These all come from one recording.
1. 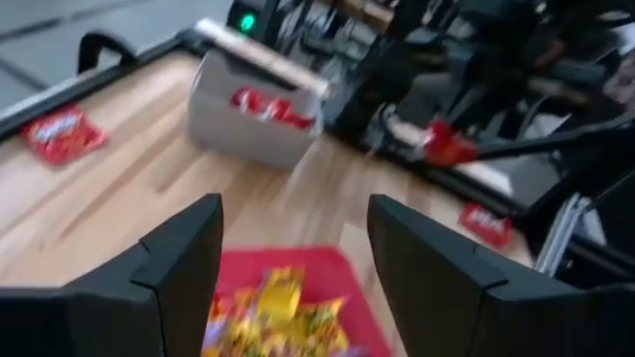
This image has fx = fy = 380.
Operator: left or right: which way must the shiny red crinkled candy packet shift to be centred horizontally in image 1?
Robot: Right
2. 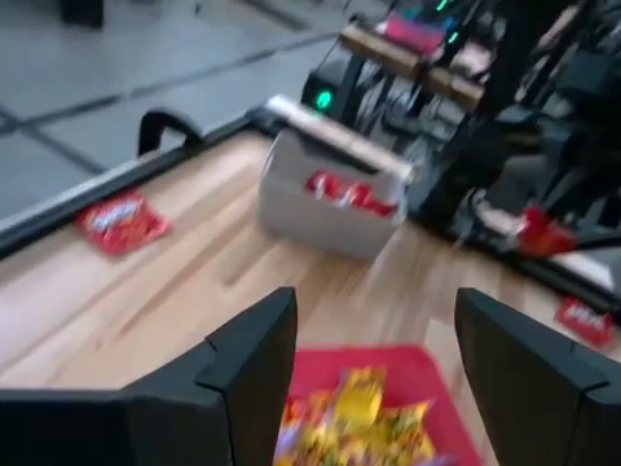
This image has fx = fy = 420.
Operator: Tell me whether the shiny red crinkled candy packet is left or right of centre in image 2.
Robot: Left
